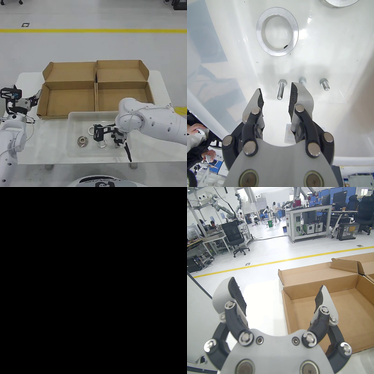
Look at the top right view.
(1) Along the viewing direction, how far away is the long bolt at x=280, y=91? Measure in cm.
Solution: 13.1
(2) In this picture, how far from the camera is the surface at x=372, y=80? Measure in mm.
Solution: 107
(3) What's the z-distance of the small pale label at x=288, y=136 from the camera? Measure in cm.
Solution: 12.9
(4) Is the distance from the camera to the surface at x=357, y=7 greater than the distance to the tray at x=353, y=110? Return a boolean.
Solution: false
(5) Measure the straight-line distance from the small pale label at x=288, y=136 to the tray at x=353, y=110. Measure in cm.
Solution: 12.7
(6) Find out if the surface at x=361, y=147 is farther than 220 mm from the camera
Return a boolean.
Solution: false
